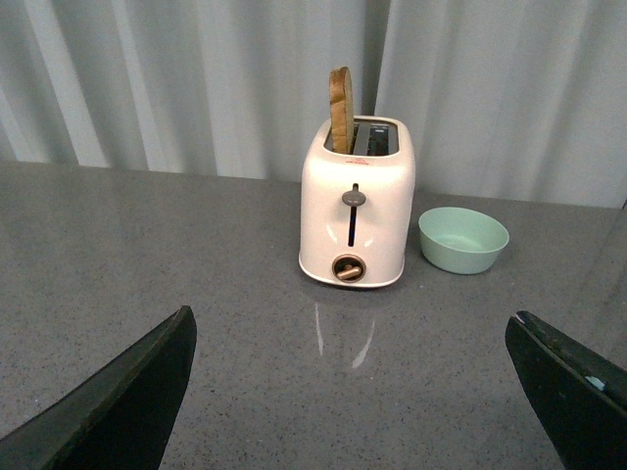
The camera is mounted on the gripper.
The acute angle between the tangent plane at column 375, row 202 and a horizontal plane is 85°.
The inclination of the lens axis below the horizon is 30°.
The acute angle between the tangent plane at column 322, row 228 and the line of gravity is 0°.
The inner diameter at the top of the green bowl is 11.9 centimetres.
